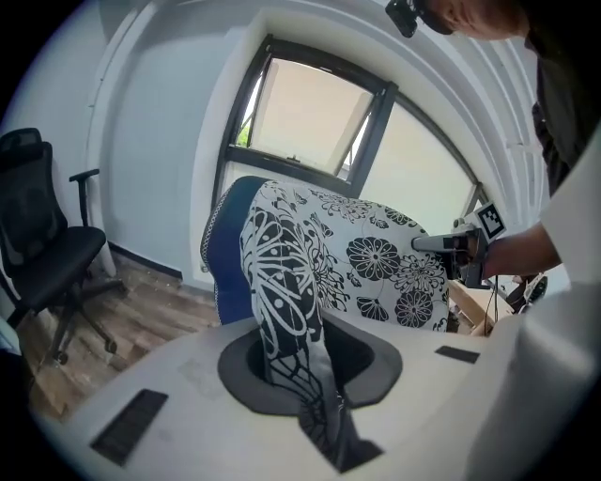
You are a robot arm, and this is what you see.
Operator: Between the surface at (350, 118) and the surface at (227, 215), what's closest to the camera?
Robot: The surface at (227, 215) is closer to the camera.
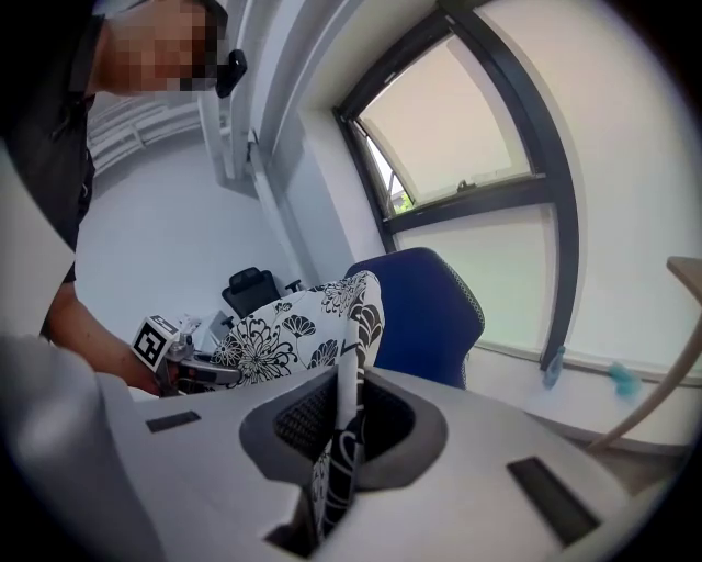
Operator: Between the surface at (380, 175) and the chair at (422, 313), what's closest to the camera?
Robot: The chair at (422, 313) is closer to the camera.
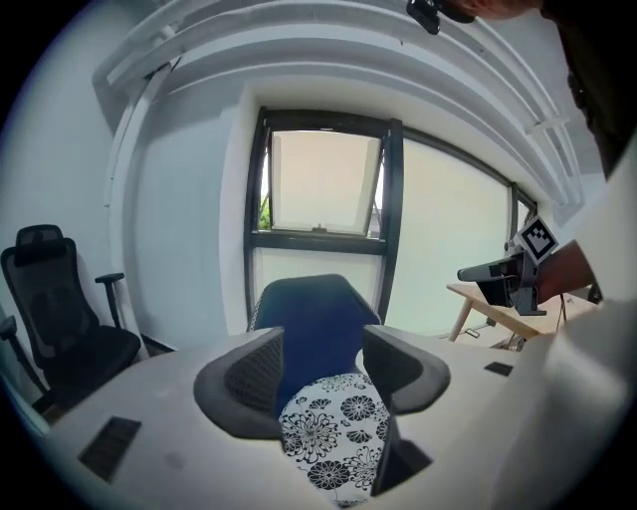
Operator: Between the surface at (217, 326) and the surface at (425, 306), what's closest to the camera?
Robot: The surface at (217, 326) is closer to the camera.
